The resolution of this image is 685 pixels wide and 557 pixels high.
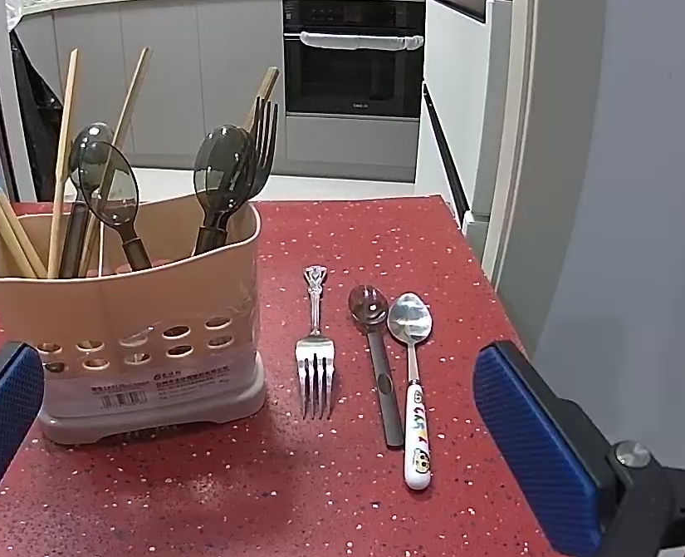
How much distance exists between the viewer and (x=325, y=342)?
14.28 inches

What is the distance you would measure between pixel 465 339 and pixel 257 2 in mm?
1697

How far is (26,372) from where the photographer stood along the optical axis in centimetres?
9.6

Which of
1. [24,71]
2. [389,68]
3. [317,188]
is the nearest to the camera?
[24,71]

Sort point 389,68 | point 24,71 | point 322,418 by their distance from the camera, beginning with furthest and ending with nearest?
point 389,68
point 24,71
point 322,418

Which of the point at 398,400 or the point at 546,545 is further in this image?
the point at 398,400

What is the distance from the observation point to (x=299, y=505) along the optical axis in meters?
0.272

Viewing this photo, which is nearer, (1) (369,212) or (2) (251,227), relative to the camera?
(2) (251,227)

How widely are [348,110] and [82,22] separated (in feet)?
3.879

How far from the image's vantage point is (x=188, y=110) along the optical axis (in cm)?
192.6

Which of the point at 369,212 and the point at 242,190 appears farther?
the point at 369,212

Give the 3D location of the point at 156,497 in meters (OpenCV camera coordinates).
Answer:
(-0.102, 0.132, 0.266)

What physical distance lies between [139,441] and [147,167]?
200.8cm

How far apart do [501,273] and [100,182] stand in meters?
0.385

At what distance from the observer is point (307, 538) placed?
10.01 inches

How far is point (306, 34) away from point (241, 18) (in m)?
0.264

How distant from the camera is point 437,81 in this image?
3.406 feet

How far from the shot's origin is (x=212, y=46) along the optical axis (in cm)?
177.1

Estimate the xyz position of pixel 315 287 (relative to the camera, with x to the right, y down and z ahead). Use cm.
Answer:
(-2.3, 0.8, 44.9)

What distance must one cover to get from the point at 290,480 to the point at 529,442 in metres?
0.223

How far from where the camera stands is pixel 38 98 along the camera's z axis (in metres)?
0.855

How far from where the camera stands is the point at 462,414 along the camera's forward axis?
0.335 meters

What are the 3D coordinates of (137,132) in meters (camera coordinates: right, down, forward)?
(-0.870, -0.614, 1.994)
